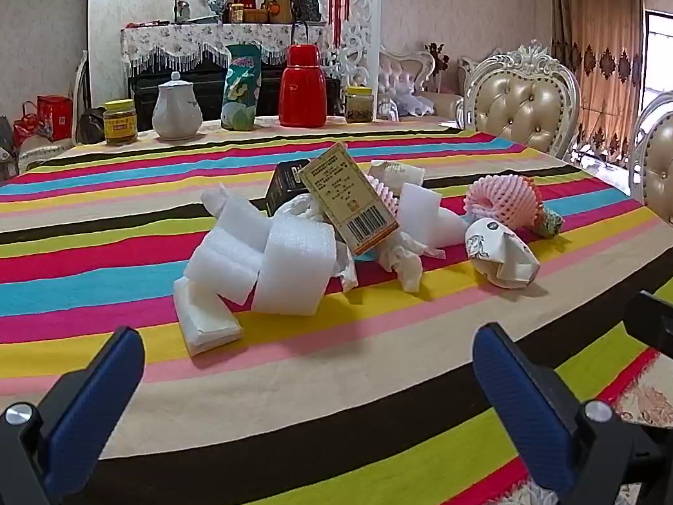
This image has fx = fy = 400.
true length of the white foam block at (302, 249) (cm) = 7.6
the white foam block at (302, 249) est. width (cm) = 5.2
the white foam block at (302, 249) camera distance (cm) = 29.4
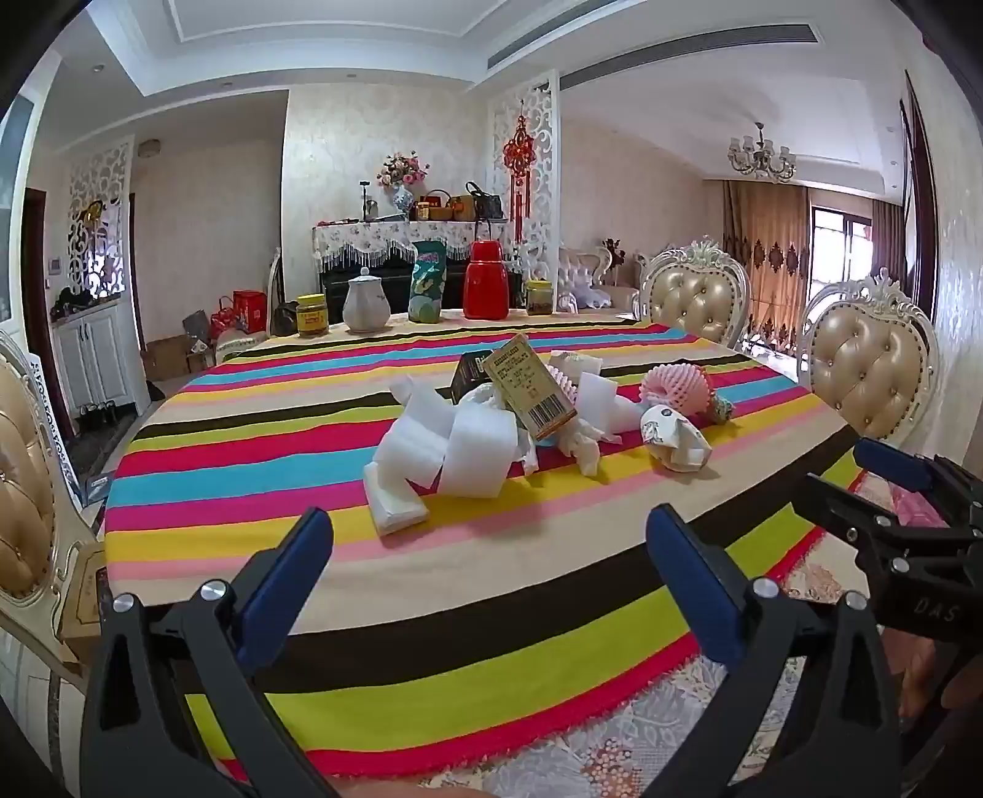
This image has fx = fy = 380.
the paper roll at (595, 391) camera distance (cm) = 42.2
